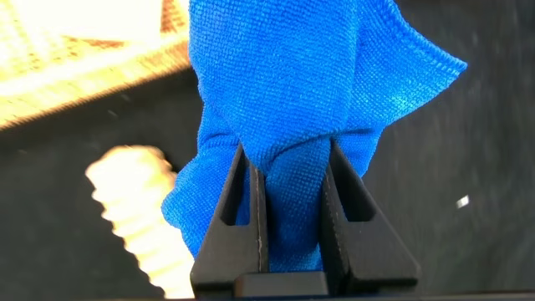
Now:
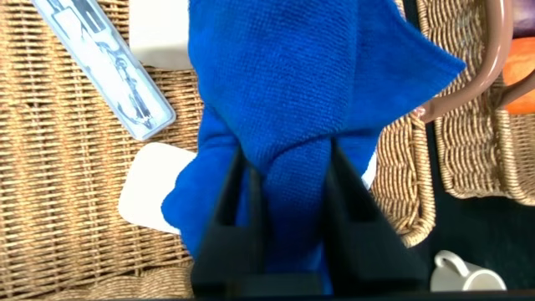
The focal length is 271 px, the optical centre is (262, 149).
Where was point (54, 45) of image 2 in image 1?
out of view
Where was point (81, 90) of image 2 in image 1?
out of view
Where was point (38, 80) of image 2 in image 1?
out of view
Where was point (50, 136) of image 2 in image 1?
out of view
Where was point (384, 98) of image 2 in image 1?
moved
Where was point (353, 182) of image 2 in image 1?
on the gripper
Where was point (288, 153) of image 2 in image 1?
moved
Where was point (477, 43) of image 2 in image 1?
out of view
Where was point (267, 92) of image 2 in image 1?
moved
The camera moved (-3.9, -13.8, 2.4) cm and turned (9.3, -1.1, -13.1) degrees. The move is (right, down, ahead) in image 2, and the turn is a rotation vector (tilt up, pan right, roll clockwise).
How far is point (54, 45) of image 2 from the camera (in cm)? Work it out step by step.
Match in image 1: out of view, so can't triangulate
Depth: about 19.8 cm
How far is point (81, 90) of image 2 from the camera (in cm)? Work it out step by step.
Match in image 1: out of view, so can't triangulate
Depth: about 20.1 cm
